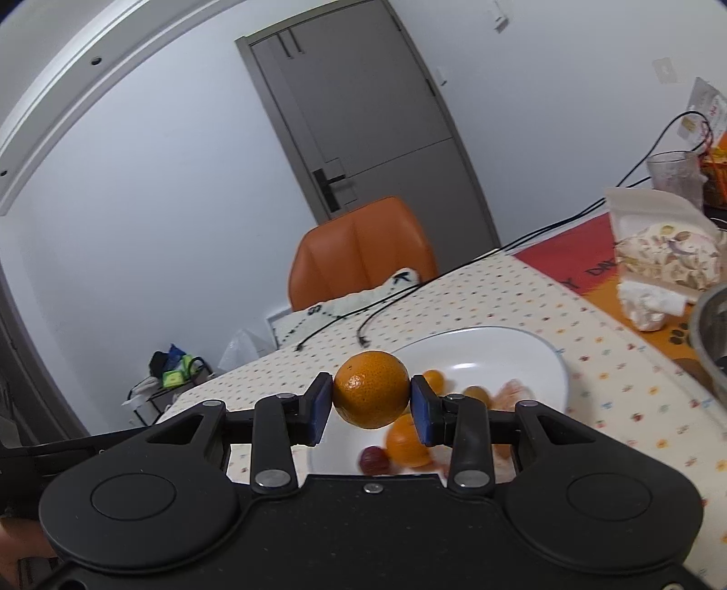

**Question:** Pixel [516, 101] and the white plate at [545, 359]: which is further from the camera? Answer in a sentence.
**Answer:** Of the pair pixel [516, 101] and the white plate at [545, 359], the one farther out is pixel [516, 101].

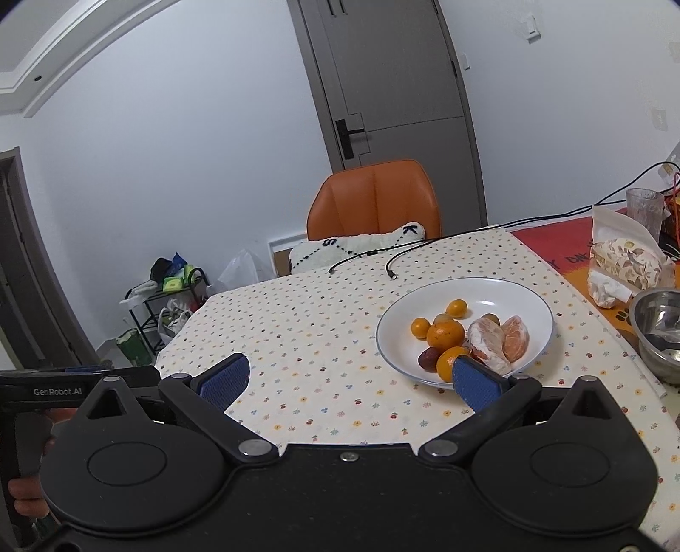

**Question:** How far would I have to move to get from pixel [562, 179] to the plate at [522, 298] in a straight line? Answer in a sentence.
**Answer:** Going straight from pixel [562, 179] to the plate at [522, 298] covers 0.933 m.

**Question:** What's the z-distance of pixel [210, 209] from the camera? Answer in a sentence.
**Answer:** In this image, the depth of pixel [210, 209] is roughly 1.819 m.

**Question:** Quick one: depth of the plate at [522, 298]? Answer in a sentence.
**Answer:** In camera coordinates, the plate at [522, 298] has a depth of 0.355 m.

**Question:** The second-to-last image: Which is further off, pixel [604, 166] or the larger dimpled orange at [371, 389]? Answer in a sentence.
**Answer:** Of pixel [604, 166] and the larger dimpled orange at [371, 389], the camera is farther from pixel [604, 166].

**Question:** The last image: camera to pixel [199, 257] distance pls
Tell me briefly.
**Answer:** The z-distance from the camera to pixel [199, 257] is 1.943 m.

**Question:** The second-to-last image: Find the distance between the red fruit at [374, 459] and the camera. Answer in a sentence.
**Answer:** The distance between the camera and the red fruit at [374, 459] comes out to 0.226 m.

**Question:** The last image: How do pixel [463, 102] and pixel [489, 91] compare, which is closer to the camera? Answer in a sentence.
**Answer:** Of pixel [463, 102] and pixel [489, 91], the lower depth value goes to pixel [489, 91].

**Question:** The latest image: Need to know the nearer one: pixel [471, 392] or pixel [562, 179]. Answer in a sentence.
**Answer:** Comparing pixel [471, 392] with pixel [562, 179], the nearer to the camera is pixel [471, 392].

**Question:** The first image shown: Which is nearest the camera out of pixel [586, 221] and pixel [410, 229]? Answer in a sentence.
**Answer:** Comparing pixel [586, 221] and pixel [410, 229], the smaller distance from the camera belongs to pixel [586, 221].

